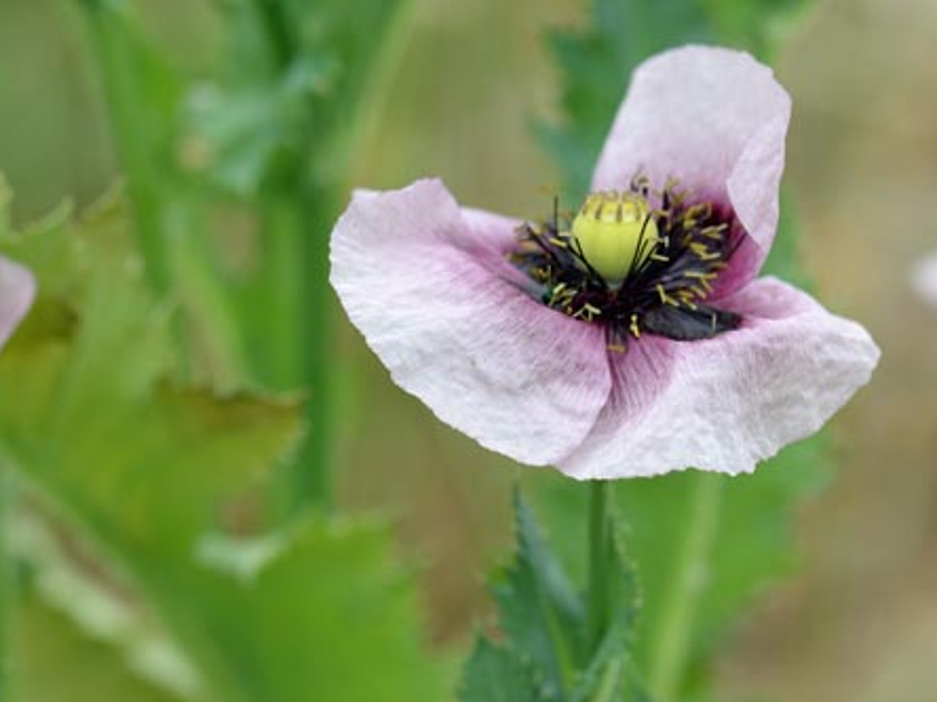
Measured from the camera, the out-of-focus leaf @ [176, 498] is 54 cm away.
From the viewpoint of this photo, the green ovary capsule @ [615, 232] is 40 cm away.
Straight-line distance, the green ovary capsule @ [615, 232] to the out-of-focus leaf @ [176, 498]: 16 cm.
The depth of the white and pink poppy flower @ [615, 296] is 41 cm.
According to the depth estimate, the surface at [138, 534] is 55 cm from the camera.
